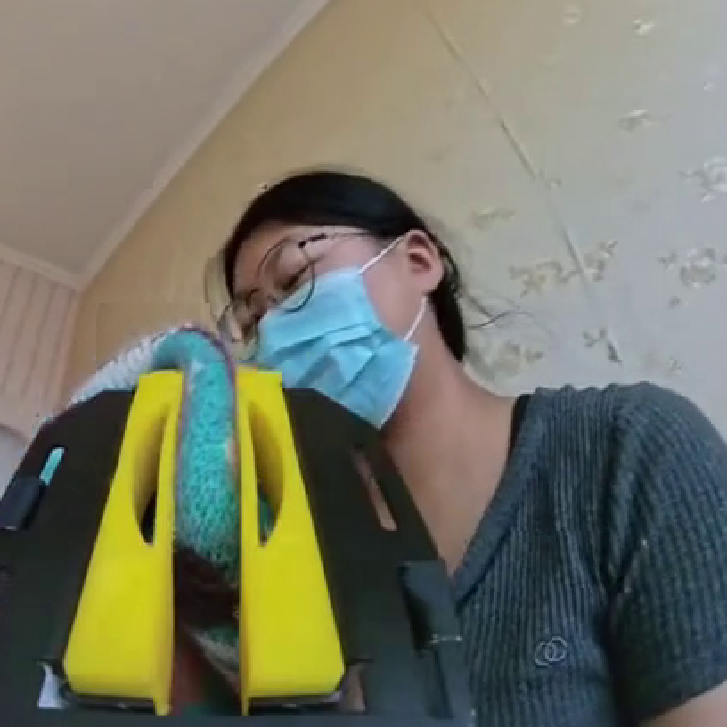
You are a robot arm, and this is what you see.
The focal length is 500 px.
Is the spot at <157, 107> nearer the camera than the spot at <68, 316> is?
[1] Yes
[2] No
[1]
In this photo, does the spot at <36, 187> lie less than 5 ft from the point the shot was taken from?
[1] Yes
[2] No
[2]
Distance from camera: which is greater, the spot at <32, 186> or the spot at <196, 0>?
[1] the spot at <32, 186>
[2] the spot at <196, 0>
[1]
Distance, the spot at <4, 449> to the spot at <32, 186>?
[1] 4.4 ft
[2] 9.2 ft
[3] 2.1 ft
[1]
From the spot at <36, 187>, how far is the spot at <15, 196>?
[1] 0.3 ft
[2] 0.5 ft
[2]
The spot at <4, 449> closer than 20 ft to the lens?
[1] No
[2] Yes
[2]
The spot at <15, 196>: less than 3 ft from camera?
[1] No
[2] Yes
[1]
